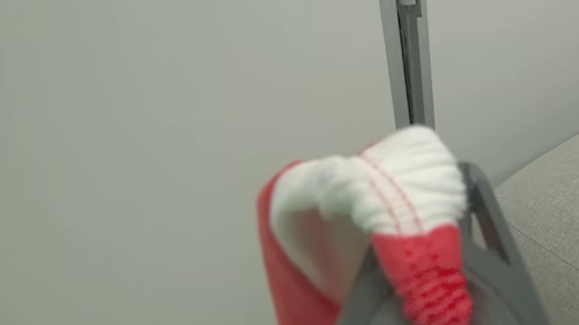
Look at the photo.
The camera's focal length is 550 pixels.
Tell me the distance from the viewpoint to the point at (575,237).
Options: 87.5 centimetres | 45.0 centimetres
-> 45.0 centimetres
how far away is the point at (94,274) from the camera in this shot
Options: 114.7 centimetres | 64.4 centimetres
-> 64.4 centimetres
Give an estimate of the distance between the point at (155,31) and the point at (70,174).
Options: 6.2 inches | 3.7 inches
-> 6.2 inches
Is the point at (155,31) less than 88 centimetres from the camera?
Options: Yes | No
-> Yes
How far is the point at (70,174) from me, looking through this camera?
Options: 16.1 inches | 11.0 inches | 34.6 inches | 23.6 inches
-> 23.6 inches
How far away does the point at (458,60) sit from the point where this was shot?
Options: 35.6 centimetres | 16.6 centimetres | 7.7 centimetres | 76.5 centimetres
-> 76.5 centimetres
